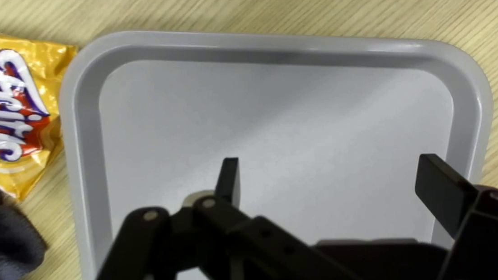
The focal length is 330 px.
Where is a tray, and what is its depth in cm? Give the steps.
Location: (271, 109)
Opposite edges: (67, 167), (492, 112)
Size in the image = sqrt((492 - 67)^2 + (167 - 112)^2) = 429 px
Physical size: about 31.2 cm
Depth = focal length * physical size / size in the image = 330 * 31.2 / 429 = 24.0 cm
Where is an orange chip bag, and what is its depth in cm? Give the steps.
Location: (11, 103)
Opposite edges: (1, 189), (25, 39)
Size in the image = sqrt((25 - 1)^2 + (189 - 39)^2) = 152 px
Physical size: about 10.7 cm
Depth = focal length * physical size / size in the image = 330 * 10.7 / 152 = 23.2 cm
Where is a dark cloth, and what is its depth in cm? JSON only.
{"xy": [6, 238], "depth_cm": 25.8}
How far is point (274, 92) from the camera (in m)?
0.25
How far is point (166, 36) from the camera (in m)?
0.23
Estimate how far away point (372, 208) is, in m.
0.28
